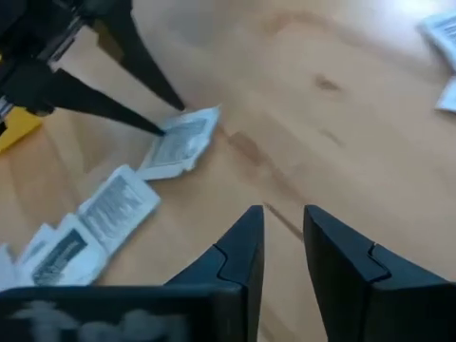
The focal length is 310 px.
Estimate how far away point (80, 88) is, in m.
0.176
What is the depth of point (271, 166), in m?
0.184
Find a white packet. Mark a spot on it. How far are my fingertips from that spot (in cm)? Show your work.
Where the fingertips would meet: pixel (290, 223), depth ≈ 10.9 cm
White packet: pixel (177, 151), depth ≈ 20.5 cm
Ahead = object depth - fingertip depth = 20.5 - 10.9 = 9.6 cm
Right of the fingertips ≈ -6.6 cm
Down from the fingertips ≈ -3.1 cm
Total distance = sqrt(ahead^2 + right^2 + down^2) = sqrt(9.6^2 + (-6.6)^2 + (-3.1)^2) = 12.1 cm
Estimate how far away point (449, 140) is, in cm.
16.0
